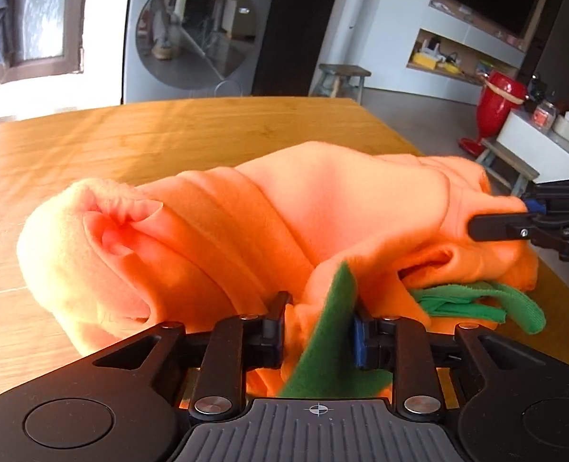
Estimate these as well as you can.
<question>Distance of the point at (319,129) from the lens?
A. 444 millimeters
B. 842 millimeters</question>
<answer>A.</answer>
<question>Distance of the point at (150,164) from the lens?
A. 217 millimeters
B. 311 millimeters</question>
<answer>B.</answer>
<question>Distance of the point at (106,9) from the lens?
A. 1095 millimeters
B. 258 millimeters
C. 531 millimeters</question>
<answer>A.</answer>
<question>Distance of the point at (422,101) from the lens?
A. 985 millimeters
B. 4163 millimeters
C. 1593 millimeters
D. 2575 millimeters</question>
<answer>D.</answer>
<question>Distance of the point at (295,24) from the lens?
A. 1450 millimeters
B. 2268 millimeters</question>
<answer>A.</answer>
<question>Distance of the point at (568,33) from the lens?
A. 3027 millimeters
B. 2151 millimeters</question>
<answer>A.</answer>
